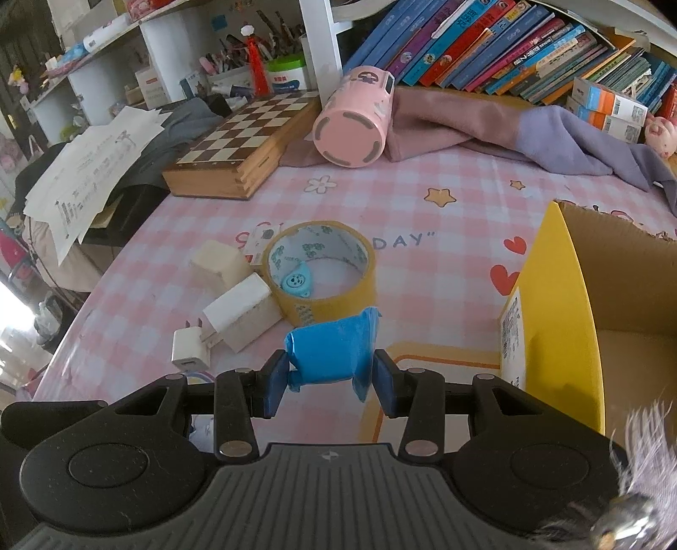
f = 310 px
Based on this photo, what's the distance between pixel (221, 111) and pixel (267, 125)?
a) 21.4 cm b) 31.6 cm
a

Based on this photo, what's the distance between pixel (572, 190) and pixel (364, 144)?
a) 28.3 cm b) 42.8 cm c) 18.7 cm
a

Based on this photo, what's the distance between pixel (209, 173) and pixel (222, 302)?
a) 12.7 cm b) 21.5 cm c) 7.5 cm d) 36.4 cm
b

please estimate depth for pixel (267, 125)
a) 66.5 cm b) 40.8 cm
b

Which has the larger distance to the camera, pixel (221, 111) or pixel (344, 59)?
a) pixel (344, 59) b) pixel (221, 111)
b

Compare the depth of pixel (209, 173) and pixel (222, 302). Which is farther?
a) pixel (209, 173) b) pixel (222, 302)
a

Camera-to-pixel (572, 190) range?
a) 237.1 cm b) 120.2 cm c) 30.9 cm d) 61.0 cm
c

